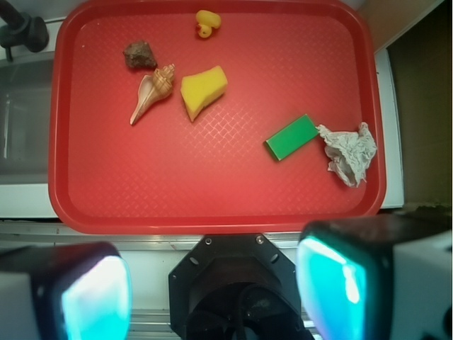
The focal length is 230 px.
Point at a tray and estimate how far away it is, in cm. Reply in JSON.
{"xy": [177, 192], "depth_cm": 29.4}
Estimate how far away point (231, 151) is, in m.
0.298
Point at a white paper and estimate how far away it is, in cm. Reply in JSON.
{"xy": [348, 152], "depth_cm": 27.8}
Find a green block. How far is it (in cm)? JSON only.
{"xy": [291, 137], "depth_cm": 29.2}
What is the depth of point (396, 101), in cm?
30.4
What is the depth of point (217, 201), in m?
0.294
